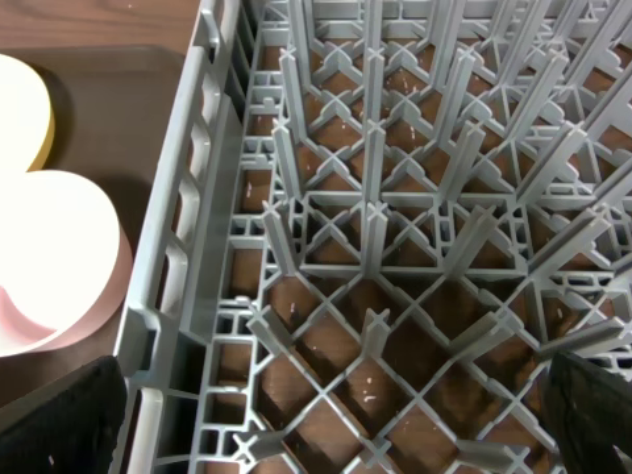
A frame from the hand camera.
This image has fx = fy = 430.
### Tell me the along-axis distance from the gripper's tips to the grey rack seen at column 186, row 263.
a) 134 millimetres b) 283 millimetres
a

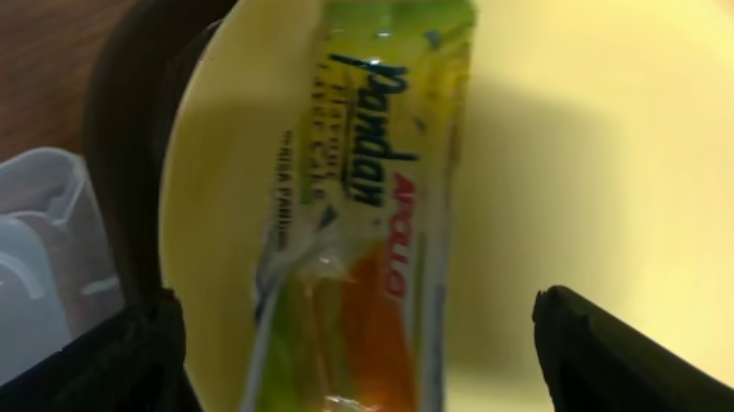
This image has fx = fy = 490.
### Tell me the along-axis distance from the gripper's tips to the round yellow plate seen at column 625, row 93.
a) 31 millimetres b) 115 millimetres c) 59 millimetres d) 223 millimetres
c

